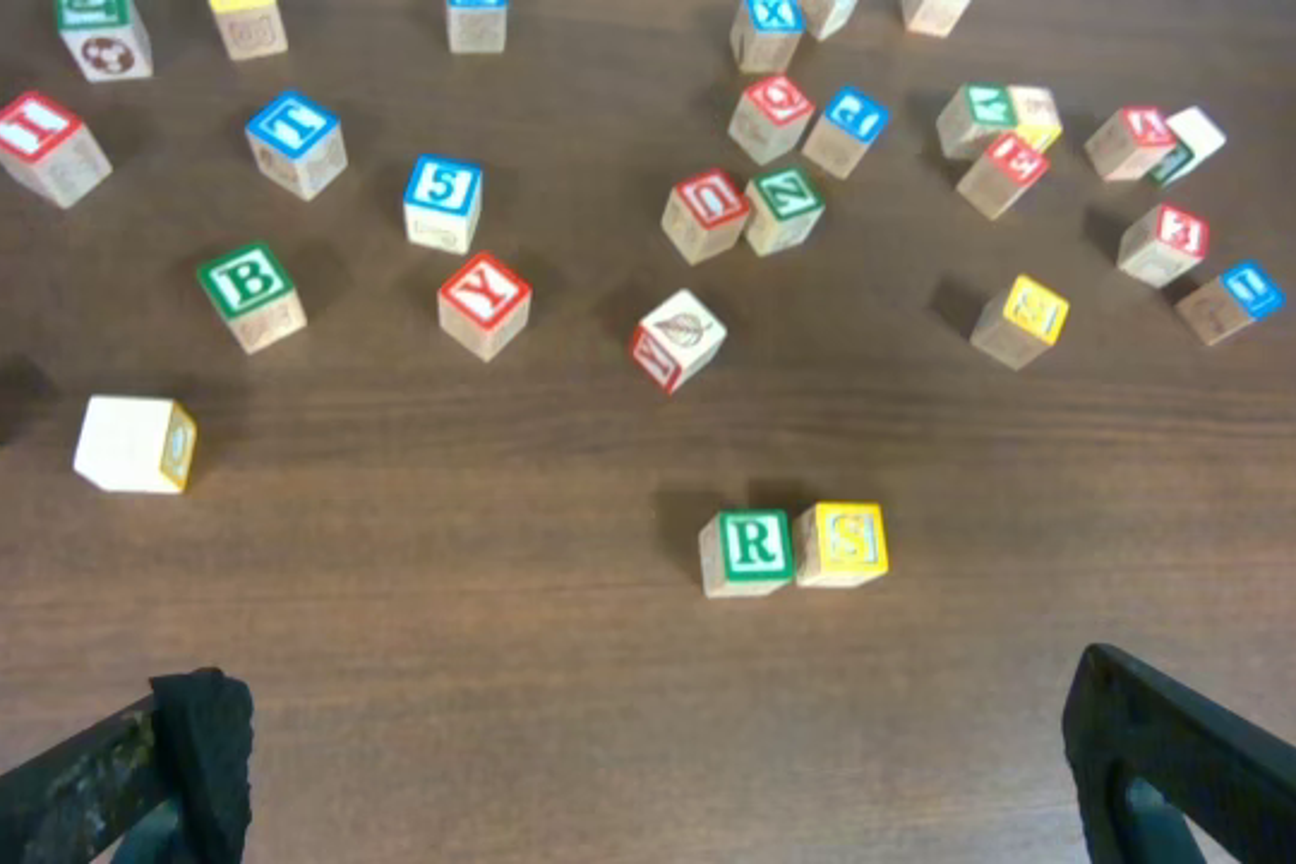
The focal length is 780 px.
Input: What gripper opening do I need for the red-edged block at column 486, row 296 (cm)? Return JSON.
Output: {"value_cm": 3.9}
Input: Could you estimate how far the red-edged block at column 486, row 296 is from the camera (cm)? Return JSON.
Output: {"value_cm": 34.4}
